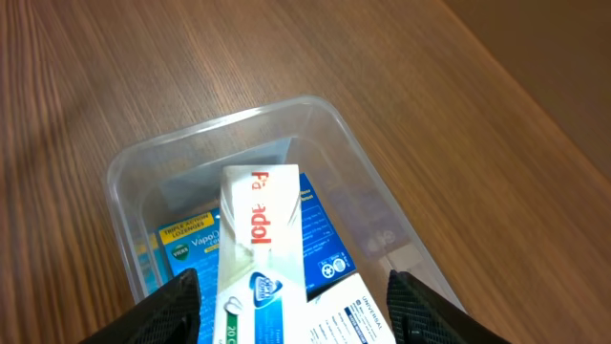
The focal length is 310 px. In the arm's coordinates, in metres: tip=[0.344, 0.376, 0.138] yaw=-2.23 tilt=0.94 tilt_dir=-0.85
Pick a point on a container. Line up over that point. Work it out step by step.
Container: pixel (291, 132)
Spot straight below the gripper: (265, 305)
Gap right in the picture ≈ 0.010 m
Gap up in the picture ≈ 0.108 m
Picture right, in the arm's axes = (cos(yaw), sin(yaw)) = (cos(-2.23), sin(-2.23)) = (-0.612, -0.790)
Picture up, in the arm's axes = (-sin(yaw), cos(yaw)) = (0.790, -0.612)
Move = gap right × picture right + gap up × picture up = 0.010 × (-0.612, -0.790) + 0.108 × (0.790, -0.612) = (0.079, -0.074) m
Goal = tip + move = (0.344, 0.376) + (0.079, -0.074) = (0.423, 0.302) m
Distance to move = √(0.079² + (-0.074)²) = 0.108 m
Lined up before the move (within 0.02 m)? 0.108 ≥ 0.02, so no
